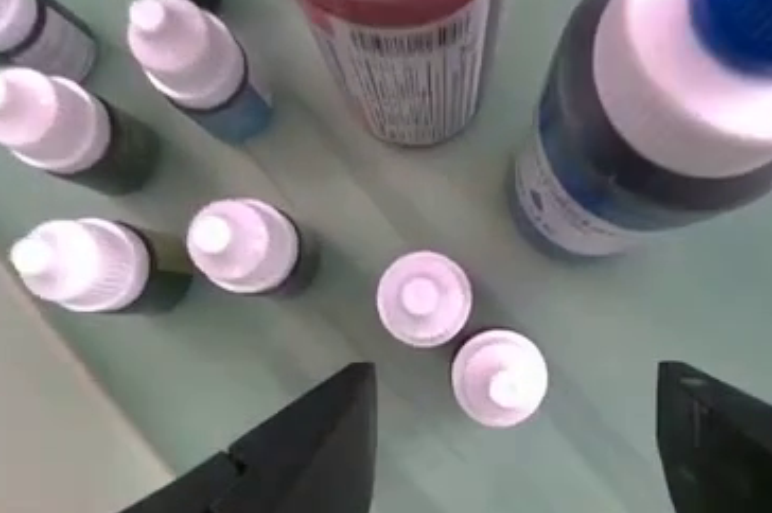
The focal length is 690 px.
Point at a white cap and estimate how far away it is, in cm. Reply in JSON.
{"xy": [427, 282], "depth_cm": 12.9}
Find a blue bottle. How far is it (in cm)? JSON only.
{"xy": [724, 47], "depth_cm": 6.7}
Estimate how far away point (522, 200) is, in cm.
14.4
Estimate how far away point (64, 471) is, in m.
0.16
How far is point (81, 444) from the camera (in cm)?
15.9
